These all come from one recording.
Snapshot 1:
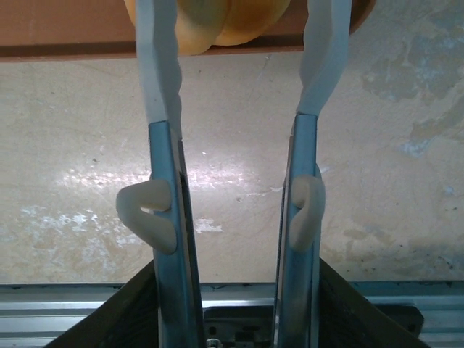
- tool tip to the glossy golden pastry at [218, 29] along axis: 90 millimetres
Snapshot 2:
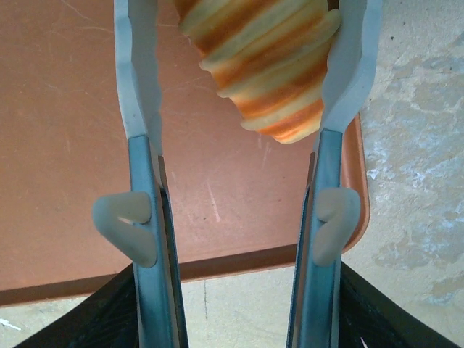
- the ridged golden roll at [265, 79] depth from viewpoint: 122 millimetres
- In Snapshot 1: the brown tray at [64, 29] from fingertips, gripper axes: Left: 101 millimetres; up: 71 millimetres; forward: 114 millimetres
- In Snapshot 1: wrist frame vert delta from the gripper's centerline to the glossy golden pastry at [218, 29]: Up: 71 millimetres
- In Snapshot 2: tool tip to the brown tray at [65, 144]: 160 millimetres
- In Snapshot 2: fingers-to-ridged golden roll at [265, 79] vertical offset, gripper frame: Up: 52 millimetres
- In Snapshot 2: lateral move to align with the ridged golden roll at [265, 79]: Right: 12 millimetres
